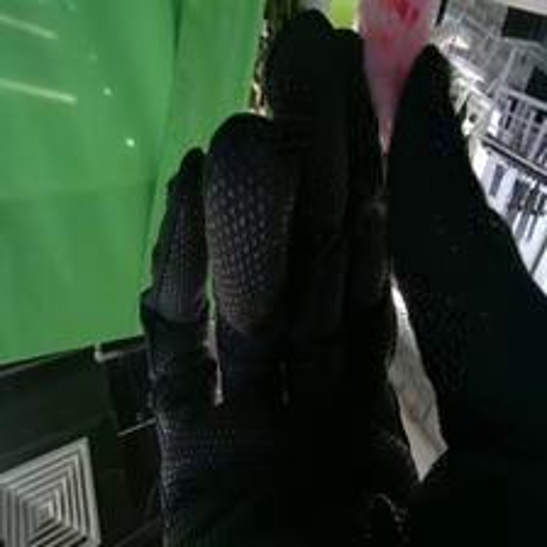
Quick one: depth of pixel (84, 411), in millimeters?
1916 millimeters.

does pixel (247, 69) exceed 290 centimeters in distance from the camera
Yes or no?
No.

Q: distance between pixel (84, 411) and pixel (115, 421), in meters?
0.205 meters.

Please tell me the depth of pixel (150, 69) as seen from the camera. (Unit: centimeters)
98.6 centimeters.

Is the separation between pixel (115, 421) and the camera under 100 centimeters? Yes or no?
No.

